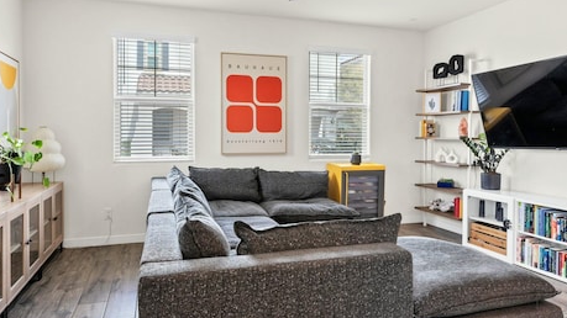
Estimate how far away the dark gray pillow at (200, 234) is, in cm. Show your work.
Edges: (177, 239), (227, 239)
True size ~ 21.4 cm
Size in pixels = 227 - 177 = 50 px
Focal length ~ 380 px
Distance from the camera = focal length * true size / size in pixels = 380 * 21.4 / 50 = 162.6 cm
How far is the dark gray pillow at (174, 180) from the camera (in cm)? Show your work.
Edges: (180, 169), (168, 187)
True size ~ 20.7 cm
Size in pixels = sqrt((180 - 168)**2 + (187 - 169)**2) = 22 px
Distance from the camera = focal length * true size / size in pixels = 380 * 20.7 / 22 = 357.5 cm
